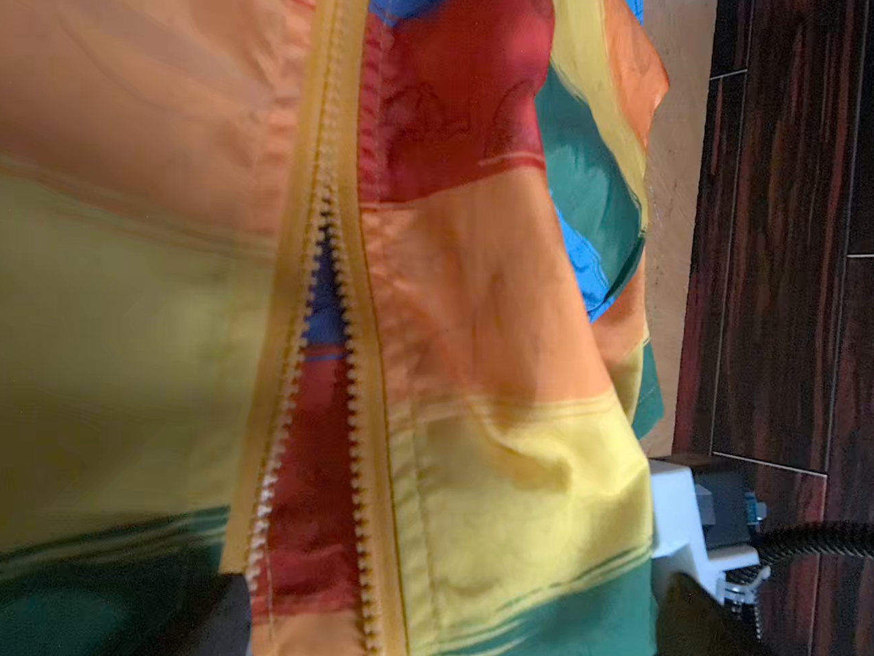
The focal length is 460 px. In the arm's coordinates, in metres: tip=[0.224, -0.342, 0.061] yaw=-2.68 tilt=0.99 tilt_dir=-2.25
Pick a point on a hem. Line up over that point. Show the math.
Hem: pixel (537, 636)
Spot straight below the gripper: (356, 561)
Error right in the picture ≈ 0.036 m
Error up in the picture ≈ -0.027 m
Picture right, in the arm's axes = (cos(yaw), sin(yaw)) = (cos(-2.68), sin(-2.68)) = (-0.895, -0.445)
Picture up, in the arm's axes = (-sin(yaw), cos(yaw)) = (0.445, -0.895)
Move = error right * picture right + error up * picture up = 0.036 * (-0.895, -0.445) + (-0.027) * (0.445, -0.895) = (-0.044, 0.008) m
New position = tip + move = (0.224, -0.342) + (-0.044, 0.008) = (0.180, -0.334) m
Distance to move = sqrt((-0.044)^2 + 0.008^2) = 0.045 m
Lined up already (within 0.02 m)? 0.045 >= 0.02, so no
